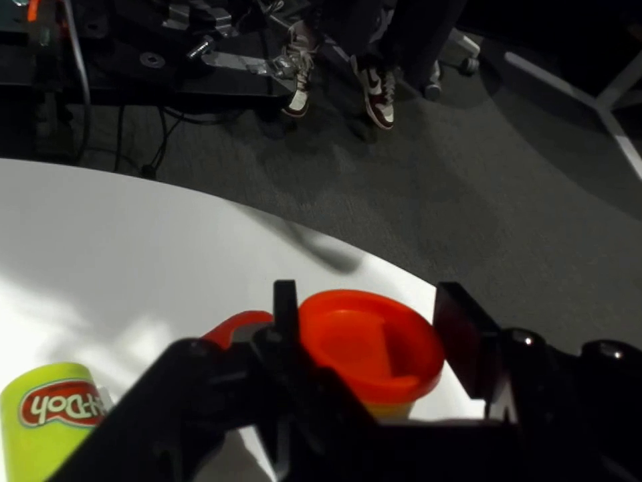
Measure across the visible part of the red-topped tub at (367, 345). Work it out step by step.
Physical span ≈ 4.9 cm
Edge pixels: (319, 293), (427, 393)
Apparent span = √((427 − 319)² + (393 − 293)²) = 147 px
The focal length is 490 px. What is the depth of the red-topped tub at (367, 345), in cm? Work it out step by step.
Distance = focal length × physical span / apparent span = 490 × 4.9 / 147 = 16.3 cm
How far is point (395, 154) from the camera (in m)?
1.702
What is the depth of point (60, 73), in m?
0.350
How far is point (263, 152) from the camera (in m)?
1.509
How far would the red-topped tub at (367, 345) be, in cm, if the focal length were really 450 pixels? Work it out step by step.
Distance = focal length × physical span / apparent span = 450 × 4.9 / 147 = 15.0 cm
